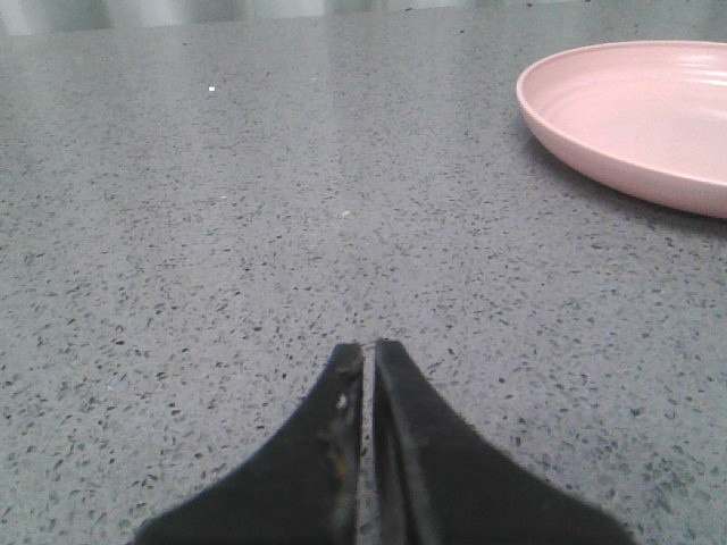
which nearer pixel (x=250, y=118) vs pixel (x=667, y=522) ... pixel (x=667, y=522)
depth reading for the shallow round pale-pink plate @ (x=635, y=119) ... 32.8 cm
proximity winner pixel (x=306, y=236) vs pixel (x=615, y=143) ... pixel (x=306, y=236)
pixel (x=173, y=31) z distance from camera ... 56.5 cm
pixel (x=107, y=472) distance from lens ... 15.3 cm
pixel (x=611, y=443) distance from lens ... 15.4 cm
the shallow round pale-pink plate @ (x=635, y=119) to pixel (x=667, y=522) straight line ... 25.3 cm
